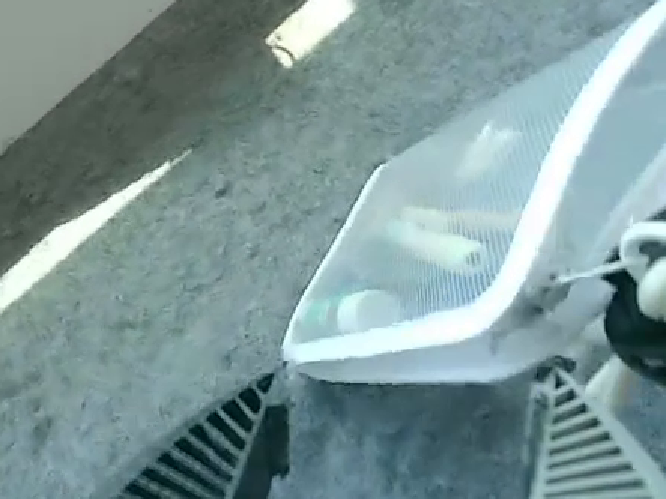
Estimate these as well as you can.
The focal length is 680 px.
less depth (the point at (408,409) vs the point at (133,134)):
The point at (408,409)
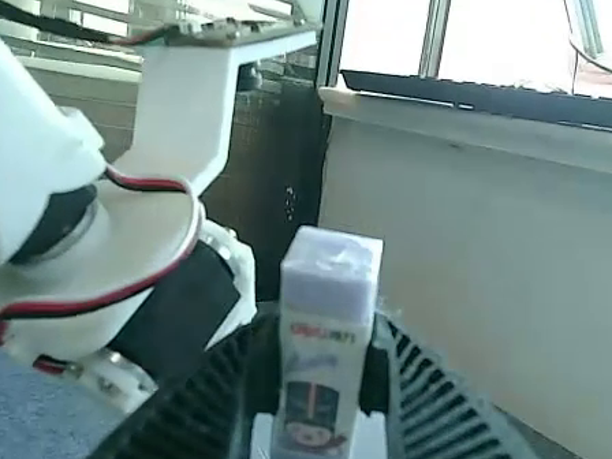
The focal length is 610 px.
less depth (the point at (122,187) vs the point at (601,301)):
The point at (122,187)
